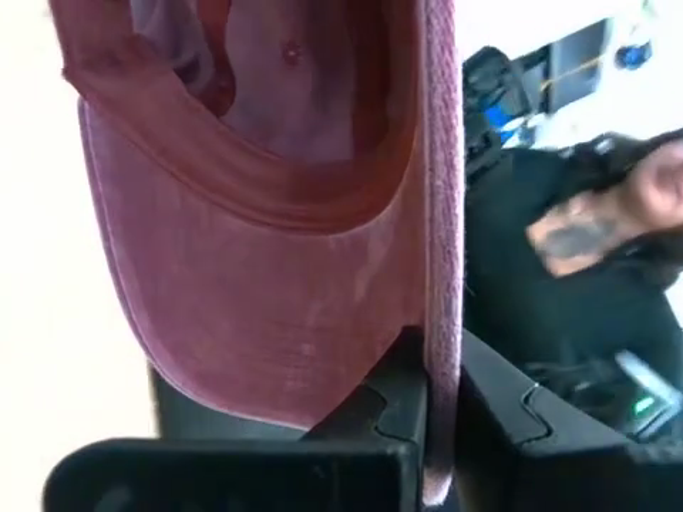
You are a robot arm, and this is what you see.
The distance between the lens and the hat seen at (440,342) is 3.2 inches.
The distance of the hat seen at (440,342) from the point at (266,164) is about 4.0 inches.
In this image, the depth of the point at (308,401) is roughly 6.1 inches.
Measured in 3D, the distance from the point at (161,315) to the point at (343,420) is 4.8 inches.
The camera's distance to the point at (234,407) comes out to 6.3 inches.
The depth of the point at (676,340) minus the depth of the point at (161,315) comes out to 22.2 inches.
